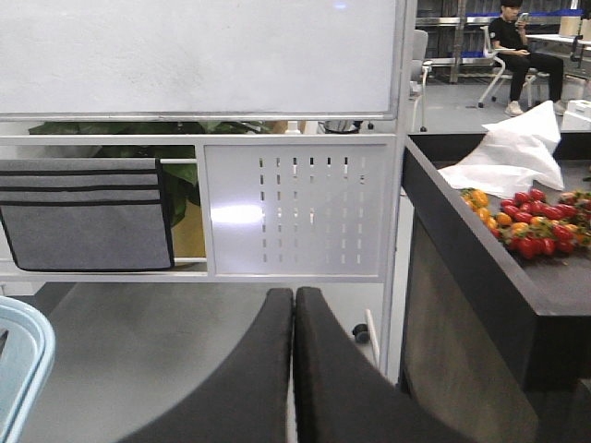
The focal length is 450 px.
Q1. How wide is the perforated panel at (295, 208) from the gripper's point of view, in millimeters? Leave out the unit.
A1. 427

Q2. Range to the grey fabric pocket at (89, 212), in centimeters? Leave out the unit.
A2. 111.8

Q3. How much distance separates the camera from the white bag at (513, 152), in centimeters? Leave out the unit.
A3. 105.8

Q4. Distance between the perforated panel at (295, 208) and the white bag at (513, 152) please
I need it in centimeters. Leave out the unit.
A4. 52.3

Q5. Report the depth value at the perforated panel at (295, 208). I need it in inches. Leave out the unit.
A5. 44.3

